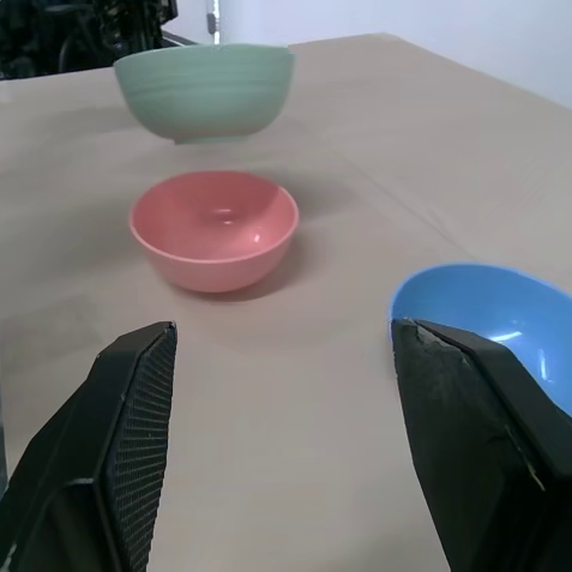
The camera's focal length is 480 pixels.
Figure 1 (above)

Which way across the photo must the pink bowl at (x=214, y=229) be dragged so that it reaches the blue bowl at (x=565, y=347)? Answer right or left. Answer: right
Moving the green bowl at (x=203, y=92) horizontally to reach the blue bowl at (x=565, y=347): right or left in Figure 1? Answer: right
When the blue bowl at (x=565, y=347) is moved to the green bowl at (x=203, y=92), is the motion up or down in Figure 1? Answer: up
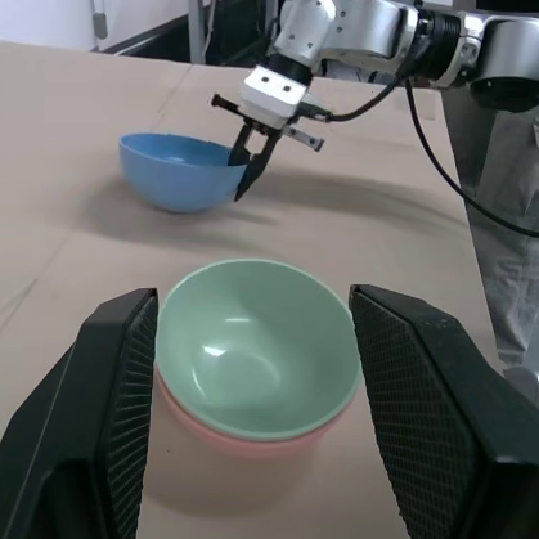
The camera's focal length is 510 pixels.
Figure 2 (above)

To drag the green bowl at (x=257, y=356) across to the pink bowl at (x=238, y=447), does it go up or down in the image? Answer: down
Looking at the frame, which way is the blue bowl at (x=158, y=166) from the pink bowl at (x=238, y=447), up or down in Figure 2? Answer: up
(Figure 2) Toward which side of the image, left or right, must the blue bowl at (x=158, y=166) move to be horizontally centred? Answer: right
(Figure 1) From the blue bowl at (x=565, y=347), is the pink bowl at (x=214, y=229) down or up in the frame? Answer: up
